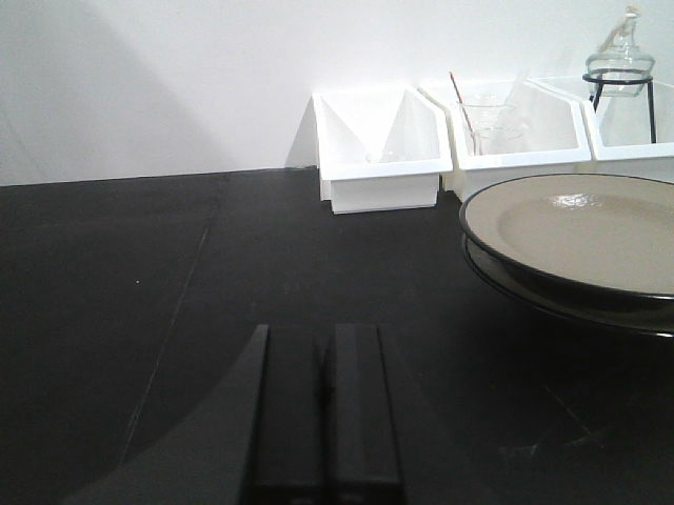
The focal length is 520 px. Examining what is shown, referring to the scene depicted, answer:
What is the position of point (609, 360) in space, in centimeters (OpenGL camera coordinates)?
(20.4, -9.2, -37.6)

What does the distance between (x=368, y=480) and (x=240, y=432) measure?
0.77 inches

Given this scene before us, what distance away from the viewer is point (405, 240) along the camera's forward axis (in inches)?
22.47

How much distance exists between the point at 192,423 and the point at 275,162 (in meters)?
0.769

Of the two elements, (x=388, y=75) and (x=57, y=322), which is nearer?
(x=57, y=322)

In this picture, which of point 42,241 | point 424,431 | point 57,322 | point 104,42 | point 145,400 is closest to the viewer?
point 424,431

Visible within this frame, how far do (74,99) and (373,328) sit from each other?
79.9 centimetres

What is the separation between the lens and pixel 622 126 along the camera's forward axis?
2.436 feet

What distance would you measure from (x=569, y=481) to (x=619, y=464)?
3.4 centimetres

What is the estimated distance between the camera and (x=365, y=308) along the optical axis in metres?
0.456

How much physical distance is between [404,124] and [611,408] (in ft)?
1.717

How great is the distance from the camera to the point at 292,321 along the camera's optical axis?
0.446 metres

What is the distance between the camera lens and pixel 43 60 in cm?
75.7

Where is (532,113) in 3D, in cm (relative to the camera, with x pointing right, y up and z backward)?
(29.1, 16.7, -73.5)

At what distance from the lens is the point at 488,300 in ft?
1.499

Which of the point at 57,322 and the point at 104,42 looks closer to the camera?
the point at 57,322

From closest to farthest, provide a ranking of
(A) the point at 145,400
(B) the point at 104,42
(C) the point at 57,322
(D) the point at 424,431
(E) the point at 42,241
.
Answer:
(D) the point at 424,431, (A) the point at 145,400, (C) the point at 57,322, (E) the point at 42,241, (B) the point at 104,42

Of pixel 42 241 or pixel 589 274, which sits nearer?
pixel 589 274

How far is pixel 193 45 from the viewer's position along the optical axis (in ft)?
2.484

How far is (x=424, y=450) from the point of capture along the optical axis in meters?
0.080

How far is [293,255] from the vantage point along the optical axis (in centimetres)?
55.6

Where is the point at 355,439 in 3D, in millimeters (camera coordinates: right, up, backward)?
(5, -32, -82)

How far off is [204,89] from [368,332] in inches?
28.98
